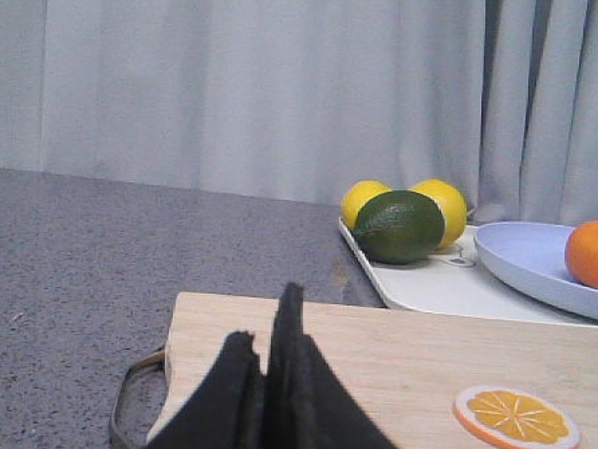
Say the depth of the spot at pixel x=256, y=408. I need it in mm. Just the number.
104
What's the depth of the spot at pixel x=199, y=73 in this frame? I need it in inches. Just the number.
29.2
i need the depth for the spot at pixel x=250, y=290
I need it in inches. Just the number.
19.0
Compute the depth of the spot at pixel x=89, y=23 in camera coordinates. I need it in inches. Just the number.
28.1
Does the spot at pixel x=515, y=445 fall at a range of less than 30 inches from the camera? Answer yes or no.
yes
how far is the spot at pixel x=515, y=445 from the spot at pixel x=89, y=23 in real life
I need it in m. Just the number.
0.618
